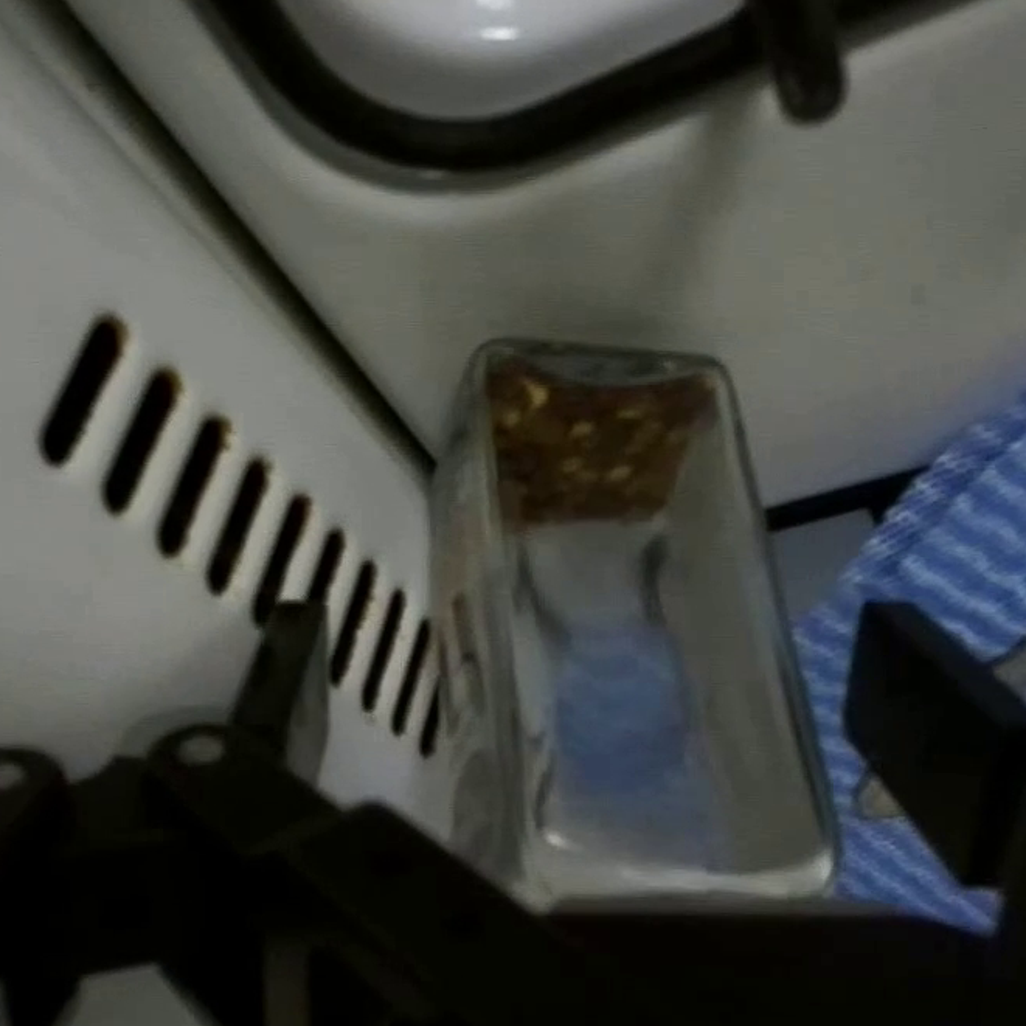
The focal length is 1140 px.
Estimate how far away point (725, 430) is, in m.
0.172
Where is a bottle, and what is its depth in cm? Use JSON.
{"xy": [634, 629], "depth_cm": 15.4}
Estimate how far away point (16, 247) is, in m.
0.124
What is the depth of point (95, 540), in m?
0.129
